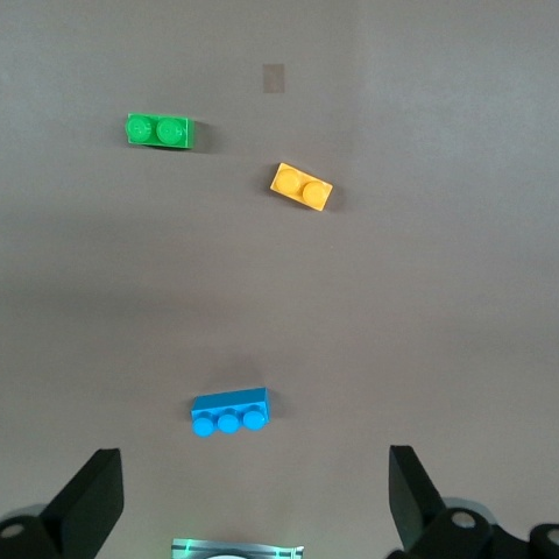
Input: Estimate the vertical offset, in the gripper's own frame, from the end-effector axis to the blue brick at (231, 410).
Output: Down: 128 mm
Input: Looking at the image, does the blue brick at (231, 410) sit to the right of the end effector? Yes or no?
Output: No
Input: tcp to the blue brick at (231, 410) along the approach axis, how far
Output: 384 mm
